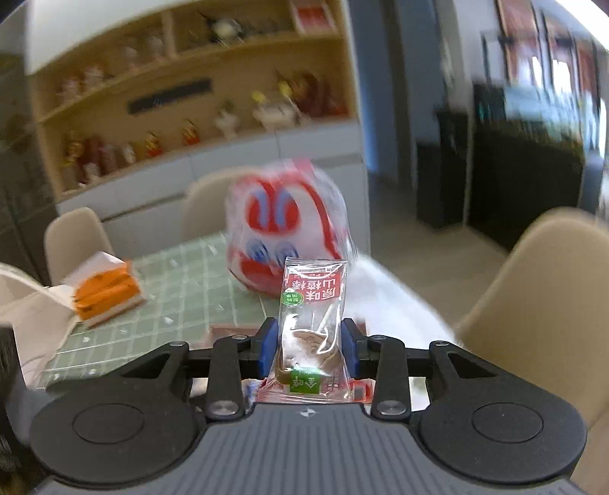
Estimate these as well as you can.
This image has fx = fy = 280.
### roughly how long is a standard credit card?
about 8.6 cm

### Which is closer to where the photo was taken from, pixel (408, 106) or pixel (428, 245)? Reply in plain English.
Looks like pixel (428, 245).

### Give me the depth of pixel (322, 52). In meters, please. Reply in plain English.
Depth: 1.27 metres.

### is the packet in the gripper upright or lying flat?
It's being held upright.

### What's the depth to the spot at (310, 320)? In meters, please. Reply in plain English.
That's 0.14 metres.

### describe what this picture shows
A gripper holds a clear packet with red and green printing in a dining area, with a table, beige chairs and display shelves behind it.

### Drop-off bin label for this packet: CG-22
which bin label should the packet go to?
It should go to bin CG-22.

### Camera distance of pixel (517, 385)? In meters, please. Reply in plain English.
0.05 metres from the camera.

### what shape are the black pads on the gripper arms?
round, disc-like

